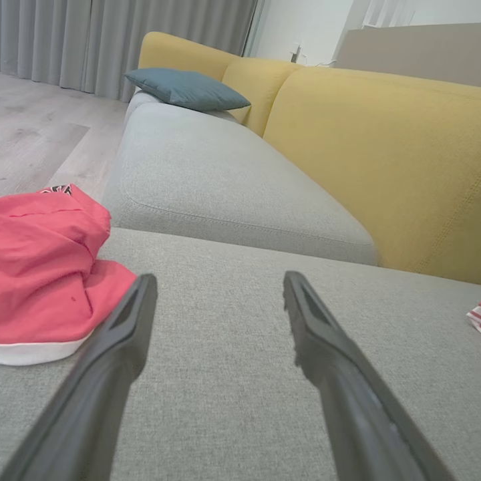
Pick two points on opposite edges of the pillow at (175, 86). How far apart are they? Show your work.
True span ≈ 65.5 cm
Endpoints: (125, 74), (250, 104)
Span in the image = √((250 − 125)² + (104 − 74)²) = 129 px
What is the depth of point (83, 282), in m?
0.24
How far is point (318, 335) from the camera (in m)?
0.08
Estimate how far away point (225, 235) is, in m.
0.57
